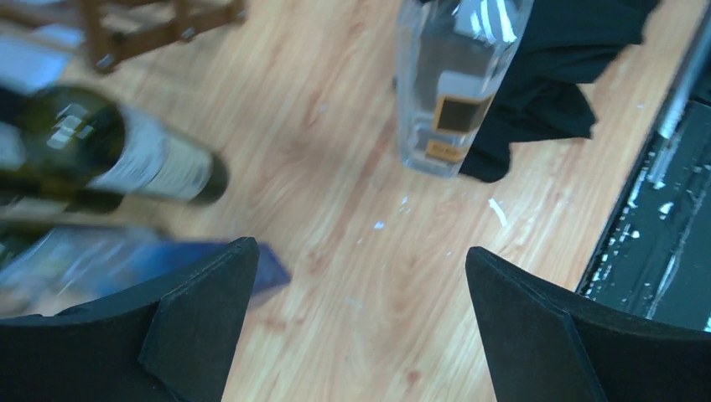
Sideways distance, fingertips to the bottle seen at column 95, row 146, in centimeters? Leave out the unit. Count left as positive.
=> 19.3
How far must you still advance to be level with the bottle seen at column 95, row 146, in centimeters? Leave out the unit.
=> 11.2
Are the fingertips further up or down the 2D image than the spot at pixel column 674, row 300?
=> up
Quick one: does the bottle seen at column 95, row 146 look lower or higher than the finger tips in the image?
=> higher
